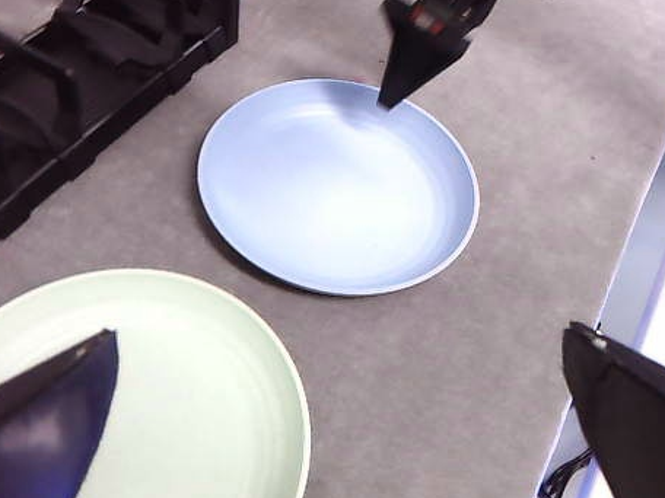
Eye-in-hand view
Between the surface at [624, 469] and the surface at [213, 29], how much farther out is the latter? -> Something like 42.5 centimetres.
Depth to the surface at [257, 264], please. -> That's 42.3 centimetres.
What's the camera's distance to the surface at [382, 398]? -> Close to 39.9 centimetres.
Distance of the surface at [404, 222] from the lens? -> Around 47.9 centimetres.
